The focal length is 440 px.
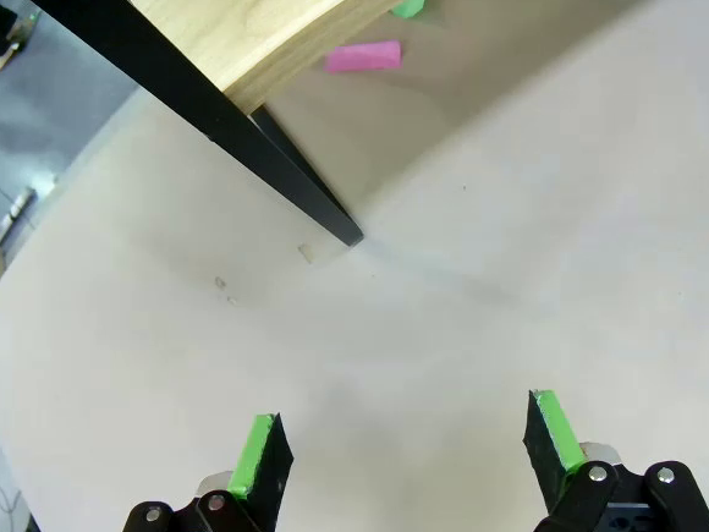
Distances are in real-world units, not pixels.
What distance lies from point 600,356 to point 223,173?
258mm

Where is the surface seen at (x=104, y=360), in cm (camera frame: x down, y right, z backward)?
(6.8, -18.6, -28.8)

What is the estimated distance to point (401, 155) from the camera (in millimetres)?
256

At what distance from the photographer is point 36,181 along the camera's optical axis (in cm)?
159.3

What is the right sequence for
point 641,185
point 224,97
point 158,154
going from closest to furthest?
point 224,97
point 641,185
point 158,154

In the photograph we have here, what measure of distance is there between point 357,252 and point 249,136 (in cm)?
14.2

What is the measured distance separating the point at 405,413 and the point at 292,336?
7.8cm

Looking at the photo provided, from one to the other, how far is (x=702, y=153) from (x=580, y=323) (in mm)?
140

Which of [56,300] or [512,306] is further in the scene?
[56,300]

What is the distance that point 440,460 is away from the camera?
0.224 m

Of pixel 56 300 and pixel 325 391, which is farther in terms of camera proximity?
pixel 56 300

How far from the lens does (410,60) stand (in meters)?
0.265

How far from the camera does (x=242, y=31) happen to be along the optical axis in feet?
0.333

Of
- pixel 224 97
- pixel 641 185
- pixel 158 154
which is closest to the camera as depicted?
pixel 224 97

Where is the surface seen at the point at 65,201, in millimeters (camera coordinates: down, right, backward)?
(-57, -250, -325)

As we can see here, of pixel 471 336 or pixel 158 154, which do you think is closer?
pixel 471 336

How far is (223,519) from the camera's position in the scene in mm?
84

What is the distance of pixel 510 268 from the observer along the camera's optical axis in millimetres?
232

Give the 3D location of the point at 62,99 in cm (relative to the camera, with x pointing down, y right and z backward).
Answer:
(-77.4, -135.0, -164.0)

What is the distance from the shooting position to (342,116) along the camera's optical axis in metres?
0.270

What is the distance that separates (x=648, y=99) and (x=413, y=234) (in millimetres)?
177

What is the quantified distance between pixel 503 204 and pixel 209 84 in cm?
18.6

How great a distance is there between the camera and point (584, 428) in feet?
0.682
